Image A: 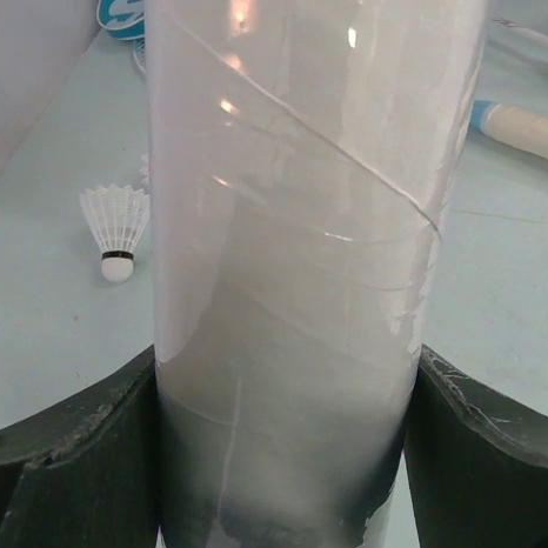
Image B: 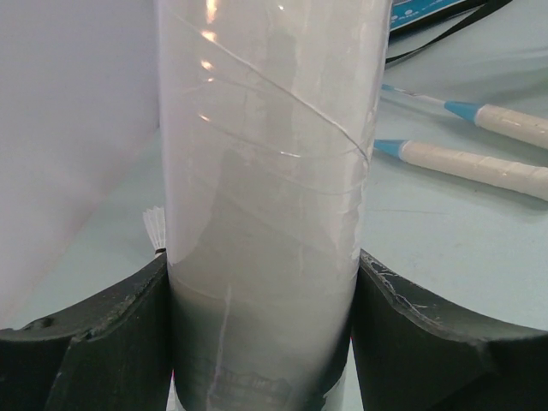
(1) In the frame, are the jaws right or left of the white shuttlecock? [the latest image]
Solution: Right.
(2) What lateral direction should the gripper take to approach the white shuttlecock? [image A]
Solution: Left.
